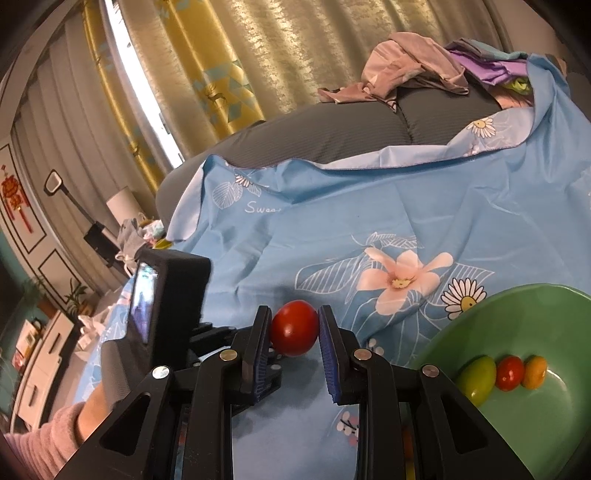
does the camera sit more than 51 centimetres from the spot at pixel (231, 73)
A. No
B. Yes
B. Yes

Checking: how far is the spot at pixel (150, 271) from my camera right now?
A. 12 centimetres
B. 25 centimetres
A. 12 centimetres

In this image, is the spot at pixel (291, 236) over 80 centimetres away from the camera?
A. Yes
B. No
B. No

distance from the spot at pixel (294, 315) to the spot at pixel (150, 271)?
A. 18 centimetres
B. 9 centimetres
B. 9 centimetres

